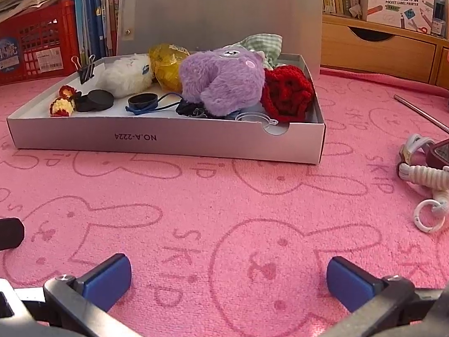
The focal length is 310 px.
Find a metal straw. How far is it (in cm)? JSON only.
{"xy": [397, 97], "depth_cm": 36.3}
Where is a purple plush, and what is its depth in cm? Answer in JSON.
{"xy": [224, 79], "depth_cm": 24.5}
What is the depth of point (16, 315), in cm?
5.8
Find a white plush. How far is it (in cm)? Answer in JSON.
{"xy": [127, 77], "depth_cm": 33.0}
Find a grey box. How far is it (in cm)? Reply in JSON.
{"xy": [114, 130], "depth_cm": 23.5}
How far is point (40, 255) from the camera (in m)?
0.159
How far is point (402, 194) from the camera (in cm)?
20.9
